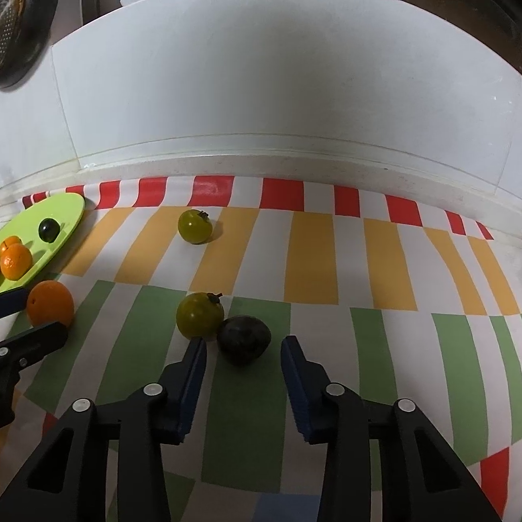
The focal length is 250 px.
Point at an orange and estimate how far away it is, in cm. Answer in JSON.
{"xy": [51, 303], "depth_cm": 12.8}
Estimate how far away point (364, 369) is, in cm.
12.2
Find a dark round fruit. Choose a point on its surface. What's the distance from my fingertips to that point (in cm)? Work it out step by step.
Where the fingertips would meet: pixel (245, 344), depth ≈ 12.9 cm
Dark round fruit: pixel (243, 336), depth ≈ 11.9 cm
Forward = object depth - fingertip depth = 11.9 - 12.9 = -1.0 cm
Right of the fingertips ≈ -0.1 cm
Down from the fingertips ≈ -0.7 cm
Total distance = sqrt(forward^2 + right^2 + down^2) = sqrt((-1.0)^2 + (-0.1)^2 + (-0.7)^2) = 1.2 cm
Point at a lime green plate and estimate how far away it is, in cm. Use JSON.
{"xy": [64, 207], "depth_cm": 25.1}
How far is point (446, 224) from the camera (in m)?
0.203
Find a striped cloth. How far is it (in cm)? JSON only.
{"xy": [394, 292], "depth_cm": 15.7}
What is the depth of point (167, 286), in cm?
17.2
